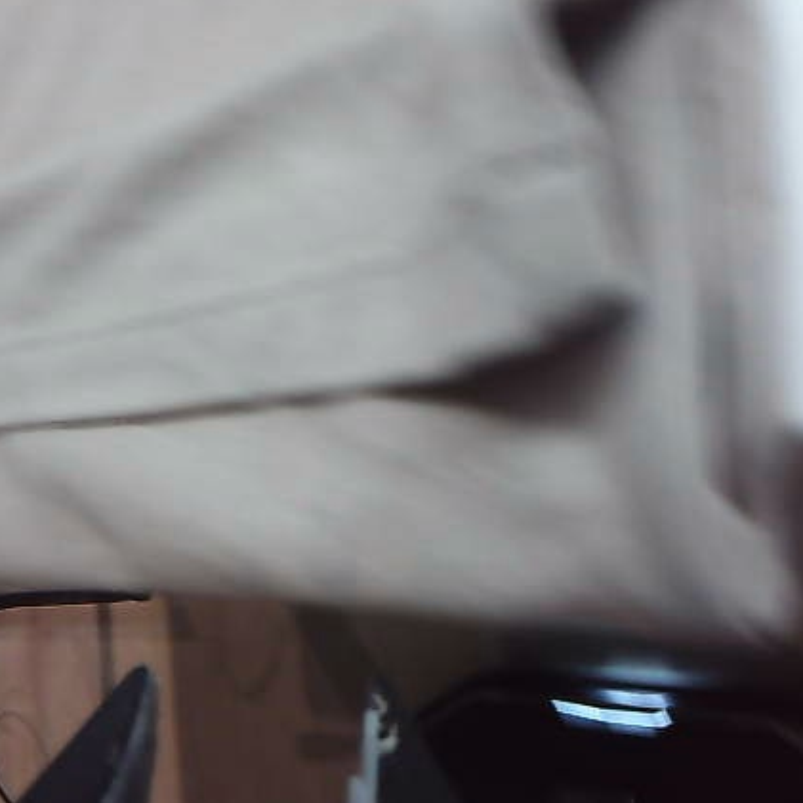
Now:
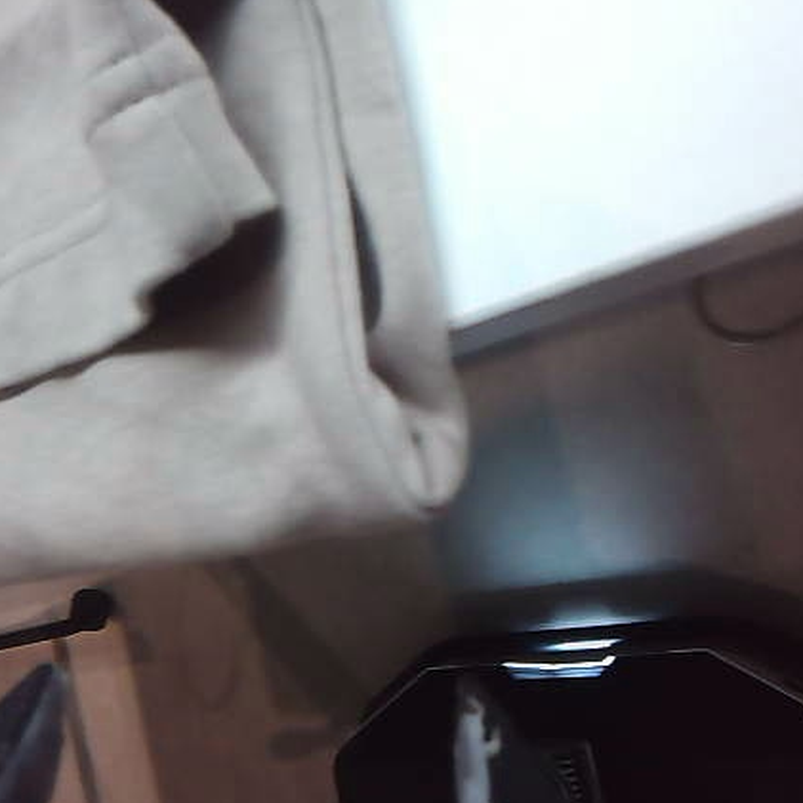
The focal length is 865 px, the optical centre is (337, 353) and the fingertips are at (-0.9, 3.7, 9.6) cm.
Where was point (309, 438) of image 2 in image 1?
[617, 530]
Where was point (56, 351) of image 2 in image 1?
[307, 380]
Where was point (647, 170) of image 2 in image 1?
out of view
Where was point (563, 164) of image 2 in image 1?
out of view
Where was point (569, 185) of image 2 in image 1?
out of view
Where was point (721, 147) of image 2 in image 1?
out of view
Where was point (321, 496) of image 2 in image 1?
[618, 590]
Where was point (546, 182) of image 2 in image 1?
out of view
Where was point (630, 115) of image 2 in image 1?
out of view
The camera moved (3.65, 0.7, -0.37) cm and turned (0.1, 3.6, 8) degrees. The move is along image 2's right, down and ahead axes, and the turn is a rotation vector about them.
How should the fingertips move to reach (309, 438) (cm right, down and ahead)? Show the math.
Same point in image 1: (617, 530)
Lens distortion: small
Without the rotation = (617, 530) rotated by (-0.1, -3.6, -8) degrees = (580, 492)
Parallax in x = 580 − 309 = 271 px
Pixels from centre = 580 − 337 = 243 px
Depth = (focal length × move right − pixels from centre × move ahead) ÷ parallax = (865 × 3.65 − 243 × (-0.37)) ÷ 271 = (3157.25 − (-89.91)) ÷ 271 = 3247.16 ÷ 271 = 12.0 cm
Right of the camera = (x − centre x) × depth ÷ focal length = (309 − 337) × 12.0 ÷ 865 = -0.4 cm
Down from the camera = (y − centre y) × depth ÷ focal length = (438 − 353) × 12.0 ÷ 865 = 1.2 cm
From the fingertips = (right, down, depth) − fingertips = (-0.4, 1.2, 12.0) − (-0.9, 3.7, 9.6) = (0.5, -2.5, 2.4) cm
If I closed now, would that point be between the fingertips? no
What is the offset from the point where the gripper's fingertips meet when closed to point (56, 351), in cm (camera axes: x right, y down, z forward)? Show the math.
Same point in image 1: (307, 380)
Lens distortion: small
Without the rotation = (307, 380) rotated by (-0.1, -3.6, -8) degrees = (257, 389)
Parallax in x = 257 − 56 = 201 px
Pixels from centre = 257 − 337 = -80 px
Depth = (focal length × move right − pixels from centre × move ahead) ÷ parallax = (865 × 3.65 − (-80) × (-0.37)) ÷ 201 = (3157.25 − 29.6) ÷ 201 = 3127.65 ÷ 201 = 15.6 cm
Right of the camera = (x − centre x) × depth ÷ focal length = (56 − 337) × 15.6 ÷ 865 = -5.1 cm
Down from the camera = (y − centre y) × depth ÷ focal length = (351 − 353) × 15.6 ÷ 865 = 0.0 cm
From the fingertips = (right, down, depth) − fingertips = (-5.1, 0.0, 15.6) − (-0.9, 3.7, 9.6) = (-4.2, -3.7, 6.0) cm
If I closed now, would that point be between the fingertips? no
